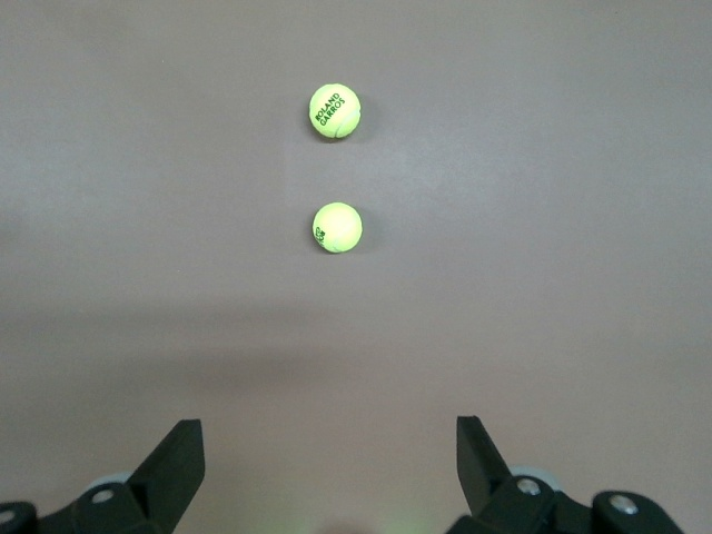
Query: does the camera sit more than 1 meter from point (73, 270)
(Y/N)
Result: N.
Query: how about point (60, 194), is it farther than 1.3 meters from the camera
(Y/N)
Result: N.
Query: Say the depth of point (455, 443). [meters] Roughly is fine.
Result: Approximately 0.66 meters.
Query: What distance is there between point (184, 284) and point (455, 443)? [meters] Roughly is fine.
Result: Approximately 0.47 meters.
Query: What is the distance between the camera and point (231, 392)? [meters] Roughly is fine.
Result: Approximately 0.64 meters.
Query: Please estimate how far point (294, 90) lies from point (231, 392). [meters] Roughly is fine.
Result: Approximately 0.45 meters.
Query: i need the depth for point (184, 284)
[meters] Roughly is fine.
Result: Approximately 0.62 meters.
